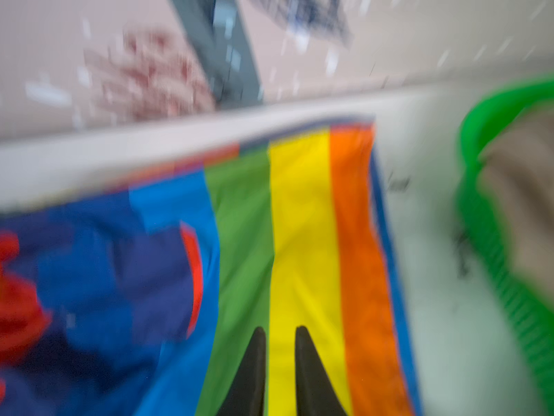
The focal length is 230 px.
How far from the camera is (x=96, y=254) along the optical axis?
0.233 meters

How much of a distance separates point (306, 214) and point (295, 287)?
74mm

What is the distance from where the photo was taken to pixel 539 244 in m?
0.124

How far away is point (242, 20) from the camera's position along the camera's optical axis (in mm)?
308

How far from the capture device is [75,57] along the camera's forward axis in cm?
35.3

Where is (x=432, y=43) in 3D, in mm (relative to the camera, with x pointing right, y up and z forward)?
(222, 218, 324)

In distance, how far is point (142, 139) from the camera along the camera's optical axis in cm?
38.4

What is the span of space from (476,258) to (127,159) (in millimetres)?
477

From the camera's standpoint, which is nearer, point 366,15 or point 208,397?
point 208,397

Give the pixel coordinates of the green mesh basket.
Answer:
(489, 252)

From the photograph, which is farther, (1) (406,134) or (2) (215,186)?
(1) (406,134)

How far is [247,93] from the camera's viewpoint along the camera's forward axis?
396 millimetres

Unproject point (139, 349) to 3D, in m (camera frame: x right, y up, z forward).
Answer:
(-0.148, -0.142, 0.255)

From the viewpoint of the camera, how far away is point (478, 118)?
0.187 meters

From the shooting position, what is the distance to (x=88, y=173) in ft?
1.239

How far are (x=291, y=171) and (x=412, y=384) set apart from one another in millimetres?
222

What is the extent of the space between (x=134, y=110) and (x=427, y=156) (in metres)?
0.483

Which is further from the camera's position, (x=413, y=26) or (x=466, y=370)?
(x=413, y=26)
